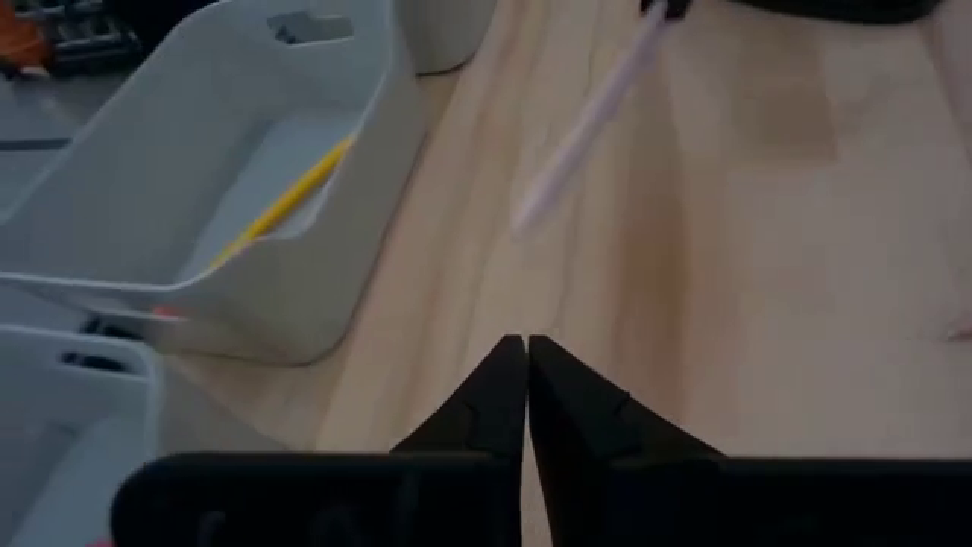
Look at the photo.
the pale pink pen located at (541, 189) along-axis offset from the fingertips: 15.9 cm
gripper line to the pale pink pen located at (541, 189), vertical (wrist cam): 1.2 cm up
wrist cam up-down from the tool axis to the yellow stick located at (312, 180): 1.1 cm up
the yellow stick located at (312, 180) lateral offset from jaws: 11.5 cm left
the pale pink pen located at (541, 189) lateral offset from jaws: 1.6 cm right
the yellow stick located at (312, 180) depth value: 28.8 cm
